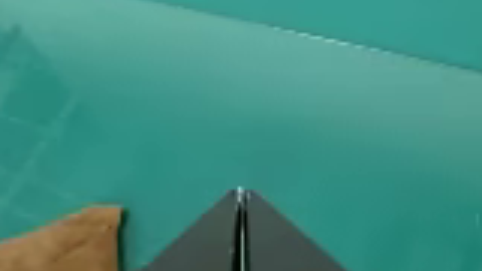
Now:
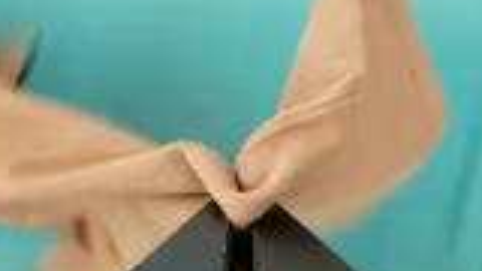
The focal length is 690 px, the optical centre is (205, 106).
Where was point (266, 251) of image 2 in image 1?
on the gripper
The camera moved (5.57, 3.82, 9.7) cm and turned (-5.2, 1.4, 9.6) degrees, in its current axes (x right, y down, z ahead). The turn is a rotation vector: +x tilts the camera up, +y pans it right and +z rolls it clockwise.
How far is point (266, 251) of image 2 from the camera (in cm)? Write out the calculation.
In image 1: it moves with the camera, so can't triangulate
Depth by eye ≈ 13.0 cm
